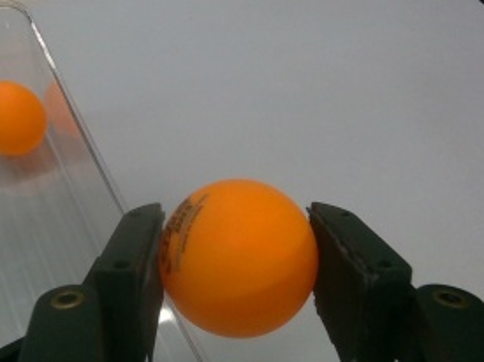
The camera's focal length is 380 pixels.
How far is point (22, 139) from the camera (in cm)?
20.3
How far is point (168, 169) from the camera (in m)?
0.246
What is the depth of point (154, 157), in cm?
24.9
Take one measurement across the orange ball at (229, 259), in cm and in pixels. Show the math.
True span ~ 3.3 cm
Opposite edges: (162, 259), (317, 259)
Span in pixels = 317 - 162 = 155 px
